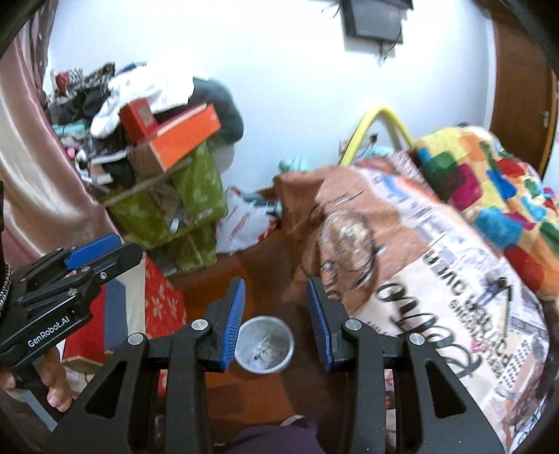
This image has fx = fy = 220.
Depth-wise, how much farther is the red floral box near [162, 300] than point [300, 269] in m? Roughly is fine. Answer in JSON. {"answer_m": 0.21}
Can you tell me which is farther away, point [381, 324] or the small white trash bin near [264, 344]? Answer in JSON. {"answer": "small white trash bin near [264, 344]"}
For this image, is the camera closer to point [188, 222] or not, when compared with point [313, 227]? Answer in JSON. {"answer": false}
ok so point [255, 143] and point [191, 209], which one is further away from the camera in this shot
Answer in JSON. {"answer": "point [255, 143]"}
